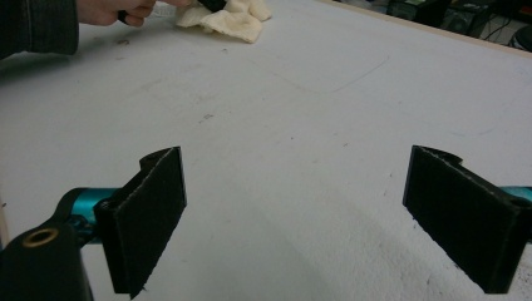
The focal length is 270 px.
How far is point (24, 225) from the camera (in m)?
0.18
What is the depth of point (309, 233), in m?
0.17
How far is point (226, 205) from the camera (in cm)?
18.4
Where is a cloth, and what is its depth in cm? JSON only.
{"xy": [237, 21], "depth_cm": 39.8}
